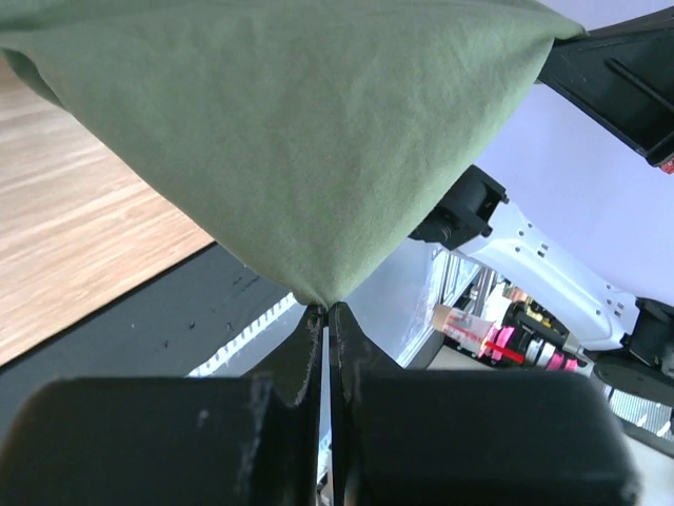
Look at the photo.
Depth check: which is nearer the camera, the point at (297, 166) or the point at (454, 19)? Answer in JSON.

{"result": "point at (297, 166)"}

Depth check: which is nearer the camera, the point at (55, 377) or the point at (504, 159)? Answer in JSON.

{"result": "point at (55, 377)"}

Depth check: which is nearer the camera, the point at (110, 38) or the point at (121, 335)? Answer in JSON.

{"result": "point at (110, 38)"}

